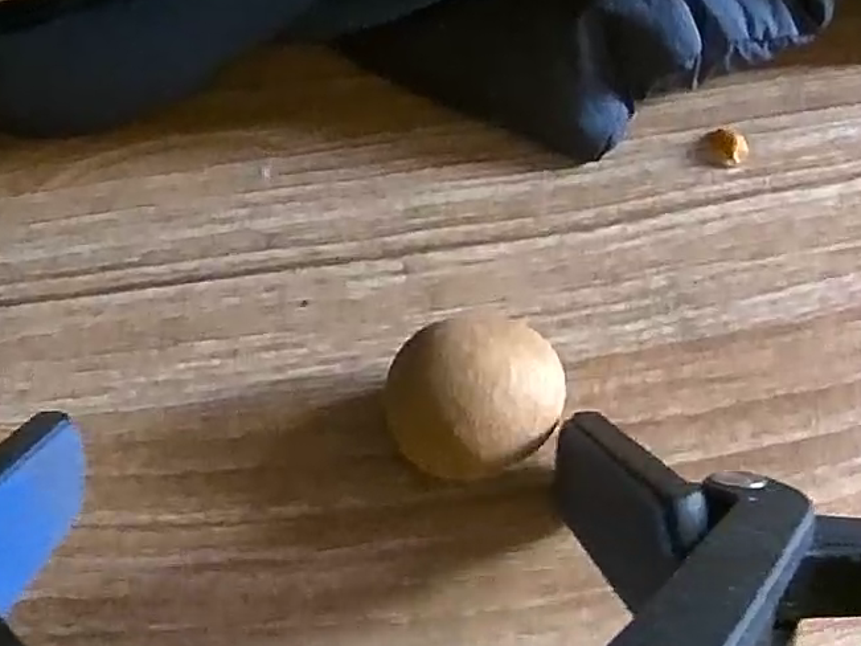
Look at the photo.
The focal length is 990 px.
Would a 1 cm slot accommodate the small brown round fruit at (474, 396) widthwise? no
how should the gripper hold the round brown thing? close on it gently from both sides so it doesn't roll away or get squashed.
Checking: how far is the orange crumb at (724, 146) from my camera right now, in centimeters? approx. 18.6 cm
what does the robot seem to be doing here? it looks like it's lining up its gripper to pick up the round brown object.
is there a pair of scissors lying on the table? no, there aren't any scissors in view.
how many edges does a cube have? a cube has 12 edges.
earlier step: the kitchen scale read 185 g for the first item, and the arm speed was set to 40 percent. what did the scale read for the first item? the scale read 185 g.
